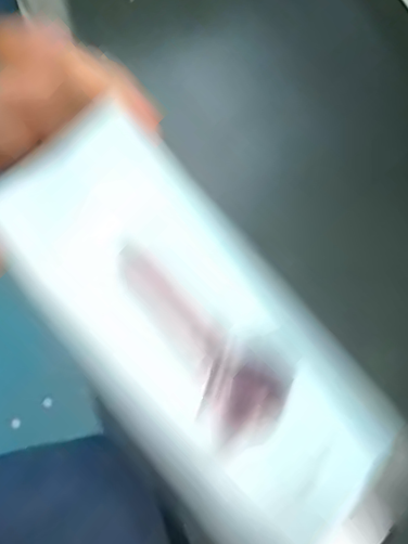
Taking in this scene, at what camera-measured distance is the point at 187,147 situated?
0.874m

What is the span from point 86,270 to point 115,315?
0.018 metres

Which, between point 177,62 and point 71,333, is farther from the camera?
point 177,62

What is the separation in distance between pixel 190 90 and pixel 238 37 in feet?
0.319

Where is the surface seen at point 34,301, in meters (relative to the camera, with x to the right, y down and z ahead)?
(-0.055, 0.009, 0.199)

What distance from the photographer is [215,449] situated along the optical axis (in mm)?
221

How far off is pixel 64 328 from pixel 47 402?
0.399 metres

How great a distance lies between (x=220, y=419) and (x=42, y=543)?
0.316 metres

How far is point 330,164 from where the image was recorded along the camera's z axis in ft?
2.735

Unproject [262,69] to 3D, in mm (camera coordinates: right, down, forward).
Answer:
(80, -275, 817)

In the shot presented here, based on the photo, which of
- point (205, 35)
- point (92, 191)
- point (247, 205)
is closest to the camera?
point (92, 191)

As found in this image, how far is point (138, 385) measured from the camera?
213 millimetres

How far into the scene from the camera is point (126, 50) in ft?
2.609

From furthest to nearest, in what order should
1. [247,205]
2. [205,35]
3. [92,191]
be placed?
[247,205] → [205,35] → [92,191]

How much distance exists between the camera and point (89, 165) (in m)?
0.194

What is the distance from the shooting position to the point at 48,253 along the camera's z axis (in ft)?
0.645

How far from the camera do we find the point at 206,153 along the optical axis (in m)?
0.874

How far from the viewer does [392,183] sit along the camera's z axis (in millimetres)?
807

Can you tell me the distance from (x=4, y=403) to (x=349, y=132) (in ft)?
1.765

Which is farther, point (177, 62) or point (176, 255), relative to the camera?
point (177, 62)

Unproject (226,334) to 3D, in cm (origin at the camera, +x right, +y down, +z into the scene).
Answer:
(0.7, 2.0, 21.7)

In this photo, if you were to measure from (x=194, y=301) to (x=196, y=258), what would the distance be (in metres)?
0.015
